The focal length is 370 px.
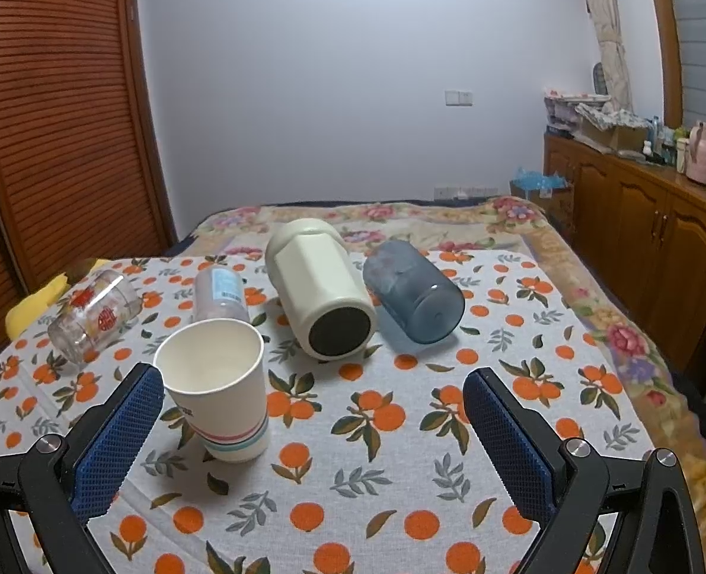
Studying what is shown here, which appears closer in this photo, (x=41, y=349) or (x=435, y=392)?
(x=435, y=392)

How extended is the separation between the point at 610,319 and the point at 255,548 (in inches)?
34.42

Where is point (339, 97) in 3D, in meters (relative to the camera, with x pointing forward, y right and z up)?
(1.954, -0.057, 1.117)

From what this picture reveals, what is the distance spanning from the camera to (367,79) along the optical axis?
1894 millimetres

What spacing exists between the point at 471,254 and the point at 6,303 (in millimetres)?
1034

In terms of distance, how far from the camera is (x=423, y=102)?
6.418 ft

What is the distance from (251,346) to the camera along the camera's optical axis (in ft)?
0.727

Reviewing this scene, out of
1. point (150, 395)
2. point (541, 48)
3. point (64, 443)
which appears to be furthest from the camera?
point (541, 48)

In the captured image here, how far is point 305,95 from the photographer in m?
1.946

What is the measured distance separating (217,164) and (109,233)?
1315mm

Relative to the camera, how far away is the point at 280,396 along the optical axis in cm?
28.5

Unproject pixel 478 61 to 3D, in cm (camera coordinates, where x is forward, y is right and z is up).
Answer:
(179.8, 79.4, 132.6)

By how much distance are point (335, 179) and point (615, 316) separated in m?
1.834

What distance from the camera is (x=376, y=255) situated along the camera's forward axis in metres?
0.371

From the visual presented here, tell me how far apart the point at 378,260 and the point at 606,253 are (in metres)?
1.642

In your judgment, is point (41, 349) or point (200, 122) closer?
point (41, 349)

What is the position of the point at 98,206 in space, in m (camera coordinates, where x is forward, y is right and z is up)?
(0.948, -0.819, 0.252)

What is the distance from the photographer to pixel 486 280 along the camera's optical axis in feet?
1.400

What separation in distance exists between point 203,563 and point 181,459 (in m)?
0.087

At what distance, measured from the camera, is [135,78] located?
1.040 meters

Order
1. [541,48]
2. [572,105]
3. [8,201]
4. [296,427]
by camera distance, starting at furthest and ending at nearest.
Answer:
1. [541,48]
2. [572,105]
3. [8,201]
4. [296,427]

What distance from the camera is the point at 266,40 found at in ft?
5.773

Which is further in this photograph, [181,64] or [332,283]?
[181,64]
